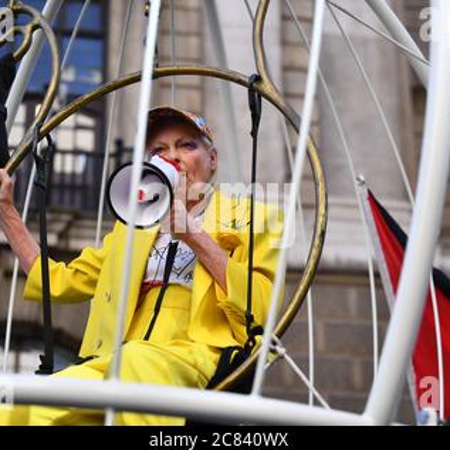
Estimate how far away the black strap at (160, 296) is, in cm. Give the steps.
Endpoints: (175, 240), (149, 339)
Actual span ≈ 25.1 cm
Apparent span = √((175 − 149)² + (339 − 240)²) = 102 px
Focal length ≈ 960 px
Distance from the camera = focal length × actual span ÷ apparent span = 960 × 25.1 ÷ 102 = 236.2 cm
